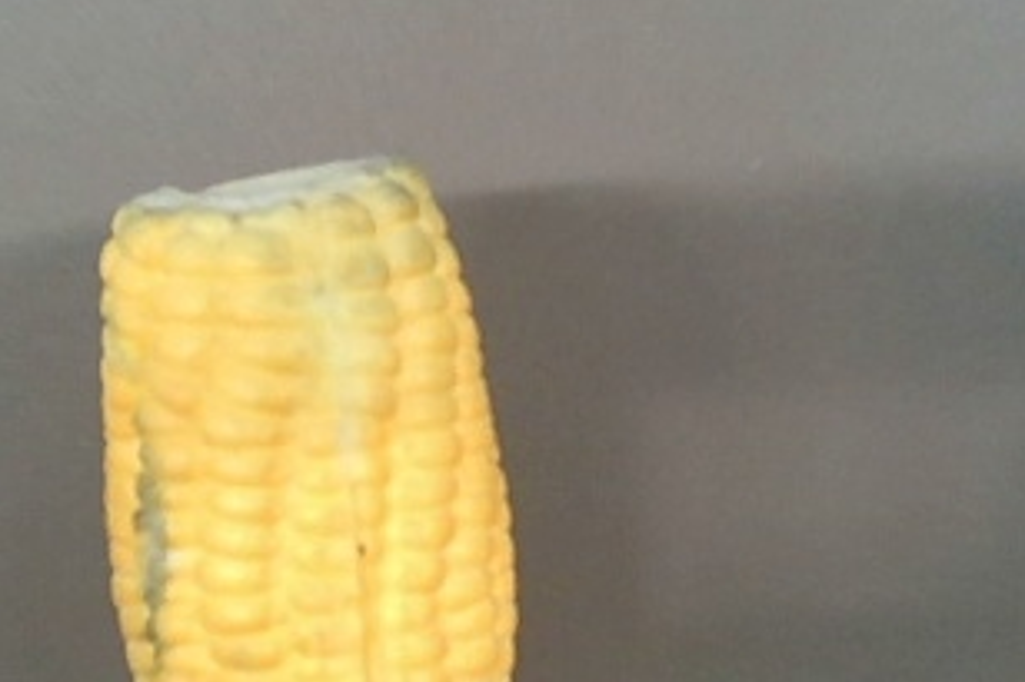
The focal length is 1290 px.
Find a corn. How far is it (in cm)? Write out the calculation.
Position in the image: (311, 557)
Opposite edges: (131, 670), (512, 636)
Size in the image = √((512 - 131)² + (670 - 636)²) = 383 px
Actual size ≈ 4.0 cm
Distance from the camera = focal length × actual size / size in the image = 1290 × 4.0 / 383 = 13.5 cm
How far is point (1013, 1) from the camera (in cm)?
18.8
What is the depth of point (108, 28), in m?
0.191
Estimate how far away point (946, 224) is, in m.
0.195
